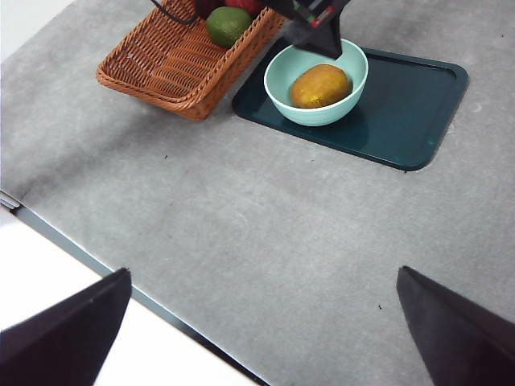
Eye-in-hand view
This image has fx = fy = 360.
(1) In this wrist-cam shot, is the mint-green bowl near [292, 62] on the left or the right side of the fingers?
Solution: right
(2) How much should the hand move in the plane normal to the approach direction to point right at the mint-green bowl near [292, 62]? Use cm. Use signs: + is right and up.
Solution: (3.6, 5.9)
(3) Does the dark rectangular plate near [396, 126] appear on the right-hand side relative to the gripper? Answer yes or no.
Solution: Yes.
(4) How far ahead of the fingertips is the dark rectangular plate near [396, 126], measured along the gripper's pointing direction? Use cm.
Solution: 32.0
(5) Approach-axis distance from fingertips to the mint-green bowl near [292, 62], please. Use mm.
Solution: 381
